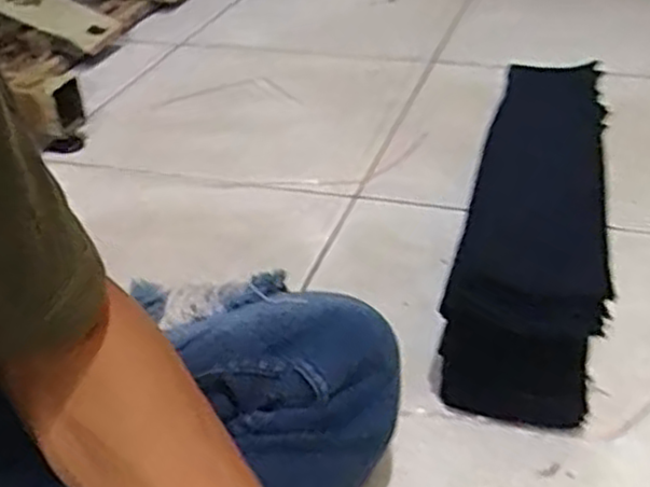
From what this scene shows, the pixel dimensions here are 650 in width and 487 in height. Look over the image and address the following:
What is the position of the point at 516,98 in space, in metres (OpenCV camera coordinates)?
(0.202, -0.153, 0.861)

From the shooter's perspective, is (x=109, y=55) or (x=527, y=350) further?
(x=109, y=55)

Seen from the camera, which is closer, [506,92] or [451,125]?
[506,92]

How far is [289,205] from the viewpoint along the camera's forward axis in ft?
2.712

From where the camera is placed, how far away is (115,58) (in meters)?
1.251

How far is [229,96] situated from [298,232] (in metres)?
0.418

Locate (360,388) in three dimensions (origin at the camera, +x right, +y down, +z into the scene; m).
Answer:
(0.020, 0.082, 0.443)

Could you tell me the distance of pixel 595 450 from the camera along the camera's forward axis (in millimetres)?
516

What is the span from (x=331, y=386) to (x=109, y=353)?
13.0 cm

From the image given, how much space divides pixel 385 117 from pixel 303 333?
58.9cm

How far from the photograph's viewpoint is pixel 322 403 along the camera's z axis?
1.402 ft

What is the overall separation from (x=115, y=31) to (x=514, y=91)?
27.17 inches

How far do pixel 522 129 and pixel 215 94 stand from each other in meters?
0.455

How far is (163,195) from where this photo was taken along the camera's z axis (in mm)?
841

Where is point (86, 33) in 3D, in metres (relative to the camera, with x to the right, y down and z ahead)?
(-0.354, -0.310, 1.182)

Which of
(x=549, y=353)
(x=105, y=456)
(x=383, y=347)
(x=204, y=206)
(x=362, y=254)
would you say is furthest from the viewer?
(x=204, y=206)

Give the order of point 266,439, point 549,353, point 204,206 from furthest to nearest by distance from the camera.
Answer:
1. point 204,206
2. point 549,353
3. point 266,439

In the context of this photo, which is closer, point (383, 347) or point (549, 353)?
point (383, 347)

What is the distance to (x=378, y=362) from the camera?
0.464 meters

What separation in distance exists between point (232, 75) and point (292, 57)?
93mm

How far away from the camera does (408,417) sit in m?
0.555

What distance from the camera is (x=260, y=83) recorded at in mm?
1110

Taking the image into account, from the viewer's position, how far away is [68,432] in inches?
13.69
